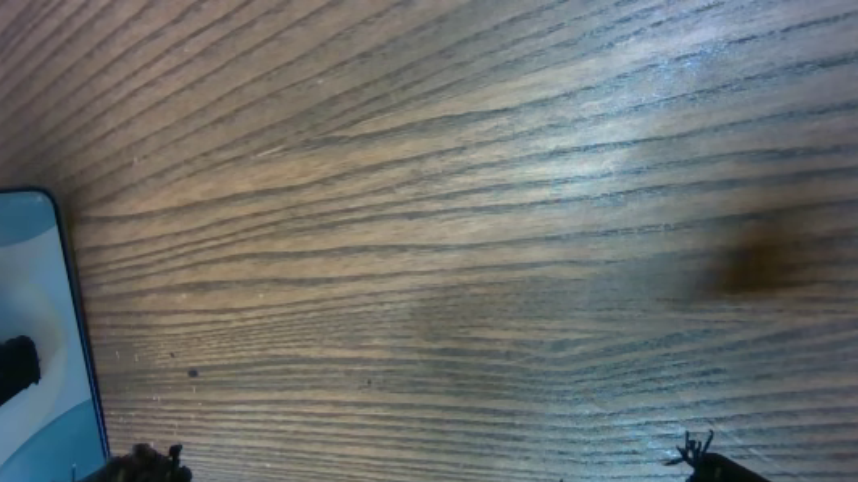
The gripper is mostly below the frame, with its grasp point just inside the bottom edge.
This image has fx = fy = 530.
What is the forward (approach-axis) distance from the jaw tips to the phone at [16, 440], in cm? Format: JSON
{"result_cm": 10.3}

How far do I shift left or right to line up with the phone at [16, 440], in cm? Format: JSON Use signs: + is right.
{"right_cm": -18.2}

